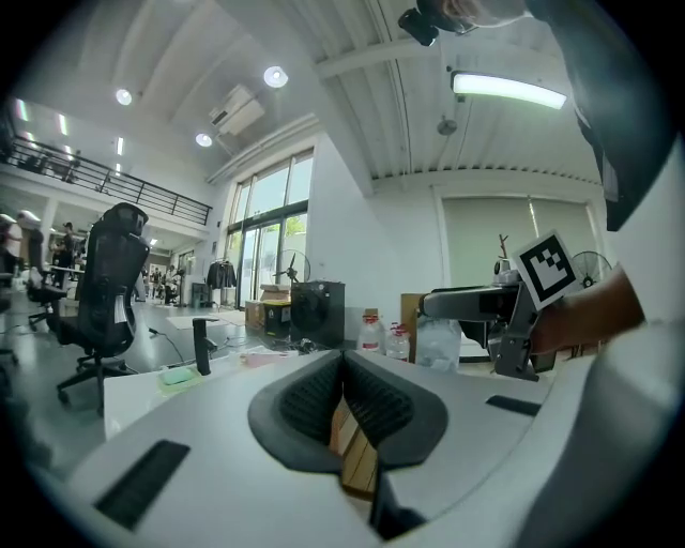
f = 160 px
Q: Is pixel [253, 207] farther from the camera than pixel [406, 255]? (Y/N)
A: Y
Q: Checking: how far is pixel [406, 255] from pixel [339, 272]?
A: 1.18m
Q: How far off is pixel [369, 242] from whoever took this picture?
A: 2.74m
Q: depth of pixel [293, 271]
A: 2.92m
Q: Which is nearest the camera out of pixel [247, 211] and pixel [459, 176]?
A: pixel [459, 176]
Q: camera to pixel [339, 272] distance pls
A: 2.91m
